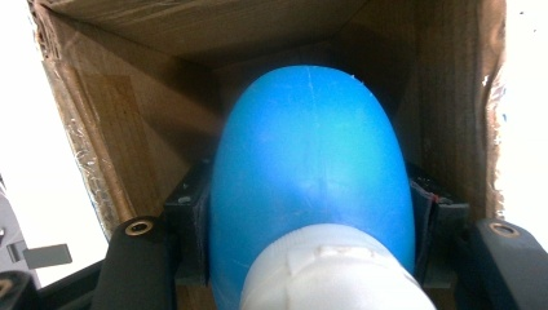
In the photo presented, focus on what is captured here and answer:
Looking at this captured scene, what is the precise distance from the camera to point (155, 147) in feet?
0.33

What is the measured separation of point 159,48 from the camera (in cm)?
11.1

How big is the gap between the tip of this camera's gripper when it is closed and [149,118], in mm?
60

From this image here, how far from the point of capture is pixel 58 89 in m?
0.06

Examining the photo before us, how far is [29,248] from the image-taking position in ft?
0.91

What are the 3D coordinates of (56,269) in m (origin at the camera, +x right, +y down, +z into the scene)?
(-0.219, 0.114, 0.279)

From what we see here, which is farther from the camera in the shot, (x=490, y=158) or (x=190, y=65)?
(x=190, y=65)

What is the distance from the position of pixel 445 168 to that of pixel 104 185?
0.09 m

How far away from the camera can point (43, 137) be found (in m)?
0.25

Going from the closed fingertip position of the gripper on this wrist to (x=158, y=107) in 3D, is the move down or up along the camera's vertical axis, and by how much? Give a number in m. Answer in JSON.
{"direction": "up", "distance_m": 0.026}

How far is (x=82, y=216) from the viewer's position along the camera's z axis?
0.873 ft

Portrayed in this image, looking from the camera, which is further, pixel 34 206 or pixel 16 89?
pixel 34 206

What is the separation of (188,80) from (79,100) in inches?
3.37

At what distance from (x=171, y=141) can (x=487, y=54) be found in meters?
0.10

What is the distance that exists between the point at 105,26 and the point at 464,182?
4.01 inches

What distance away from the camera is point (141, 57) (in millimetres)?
100

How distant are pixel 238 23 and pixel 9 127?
0.27 m

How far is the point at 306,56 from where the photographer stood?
0.21 meters

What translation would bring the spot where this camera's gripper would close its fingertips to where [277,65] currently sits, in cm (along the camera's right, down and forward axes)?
(-0.7, -7.6, 9.9)

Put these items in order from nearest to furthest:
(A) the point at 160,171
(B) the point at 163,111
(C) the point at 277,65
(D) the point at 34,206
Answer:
(A) the point at 160,171 → (B) the point at 163,111 → (C) the point at 277,65 → (D) the point at 34,206

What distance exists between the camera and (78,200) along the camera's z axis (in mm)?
263

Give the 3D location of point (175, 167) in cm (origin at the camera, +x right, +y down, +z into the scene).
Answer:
(-3.6, 0.4, 10.3)

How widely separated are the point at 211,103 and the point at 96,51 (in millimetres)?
113

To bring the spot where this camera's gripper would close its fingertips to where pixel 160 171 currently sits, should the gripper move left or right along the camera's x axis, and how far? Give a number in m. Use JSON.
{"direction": "left", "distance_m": 0.045}

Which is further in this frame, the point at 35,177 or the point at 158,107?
the point at 35,177

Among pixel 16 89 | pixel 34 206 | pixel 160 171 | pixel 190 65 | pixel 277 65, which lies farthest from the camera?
pixel 34 206

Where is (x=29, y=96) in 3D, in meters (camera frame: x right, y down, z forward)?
(-0.216, -0.053, 0.246)
